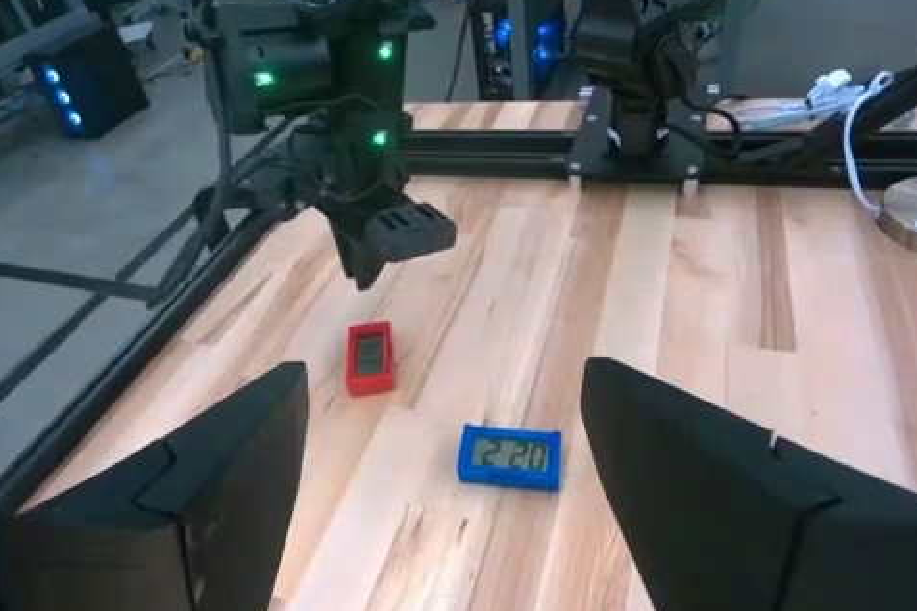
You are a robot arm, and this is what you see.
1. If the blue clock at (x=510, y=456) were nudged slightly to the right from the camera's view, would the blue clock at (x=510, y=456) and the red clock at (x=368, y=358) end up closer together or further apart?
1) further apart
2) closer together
1) further apart
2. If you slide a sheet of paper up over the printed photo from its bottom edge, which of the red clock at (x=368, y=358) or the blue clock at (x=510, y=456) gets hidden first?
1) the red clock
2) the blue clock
2) the blue clock
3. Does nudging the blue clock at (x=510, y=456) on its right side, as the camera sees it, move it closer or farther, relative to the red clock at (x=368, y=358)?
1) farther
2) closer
2) closer
